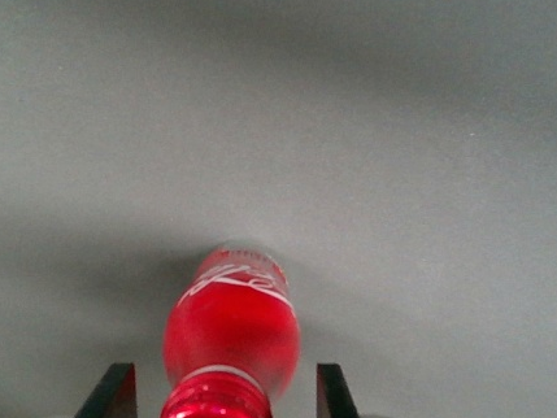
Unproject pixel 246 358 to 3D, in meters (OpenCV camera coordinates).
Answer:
(-0.010, 0.044, 0.145)

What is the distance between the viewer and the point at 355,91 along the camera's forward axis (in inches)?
11.26

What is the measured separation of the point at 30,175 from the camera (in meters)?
0.28

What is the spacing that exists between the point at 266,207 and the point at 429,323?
0.385 ft

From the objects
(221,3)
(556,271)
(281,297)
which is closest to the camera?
(281,297)

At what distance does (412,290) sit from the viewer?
295 mm

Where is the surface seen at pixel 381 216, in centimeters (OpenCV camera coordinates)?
(5.8, 0.4, 29.1)

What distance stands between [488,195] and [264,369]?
20.0cm

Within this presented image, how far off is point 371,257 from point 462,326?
0.224 ft

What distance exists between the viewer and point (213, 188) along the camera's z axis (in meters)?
0.28

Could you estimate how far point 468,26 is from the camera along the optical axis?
11.34 inches

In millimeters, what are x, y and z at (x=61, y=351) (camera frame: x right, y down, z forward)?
(-126, 83, 283)

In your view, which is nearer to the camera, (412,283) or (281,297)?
(281,297)

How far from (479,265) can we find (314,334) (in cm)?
10.4

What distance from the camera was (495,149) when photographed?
29.3 cm

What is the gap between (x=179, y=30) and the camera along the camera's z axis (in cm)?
27.7

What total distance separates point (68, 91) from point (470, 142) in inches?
9.05

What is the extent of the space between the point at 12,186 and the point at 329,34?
19.9cm

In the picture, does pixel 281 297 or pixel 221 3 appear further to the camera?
pixel 221 3

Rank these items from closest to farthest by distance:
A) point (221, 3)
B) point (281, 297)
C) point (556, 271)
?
point (281, 297) → point (221, 3) → point (556, 271)

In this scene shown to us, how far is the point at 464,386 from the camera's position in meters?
0.30

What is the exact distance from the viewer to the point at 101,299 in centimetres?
28.2
